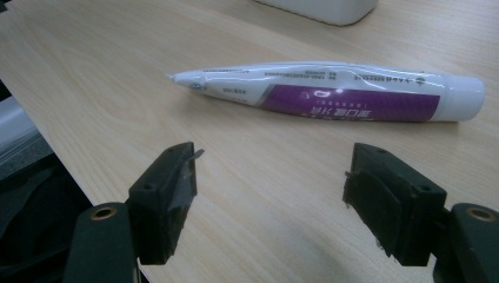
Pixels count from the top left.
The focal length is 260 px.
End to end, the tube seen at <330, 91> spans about 19.2cm.
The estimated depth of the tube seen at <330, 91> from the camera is 16.5cm.
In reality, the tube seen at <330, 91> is 3.6cm wide.
